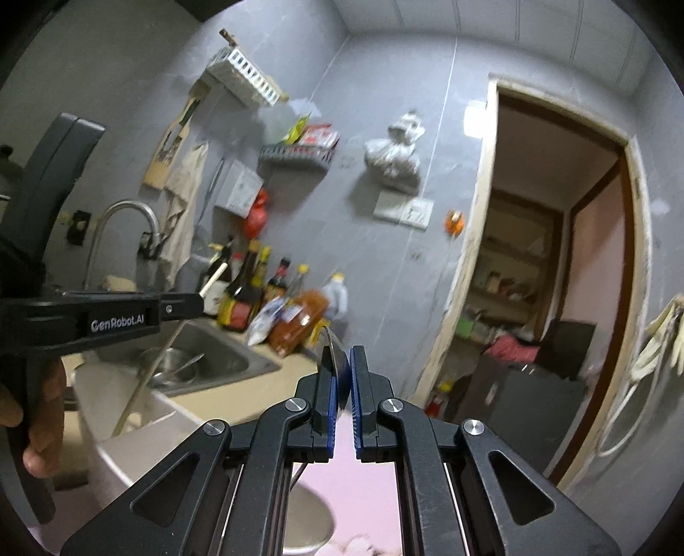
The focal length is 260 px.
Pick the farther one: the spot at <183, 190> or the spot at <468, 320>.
the spot at <468, 320>
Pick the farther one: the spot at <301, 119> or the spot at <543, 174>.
the spot at <543, 174>
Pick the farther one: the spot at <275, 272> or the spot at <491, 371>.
the spot at <491, 371>
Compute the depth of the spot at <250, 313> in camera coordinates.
70.8 centimeters
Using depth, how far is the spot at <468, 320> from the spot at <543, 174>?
137.9 centimeters
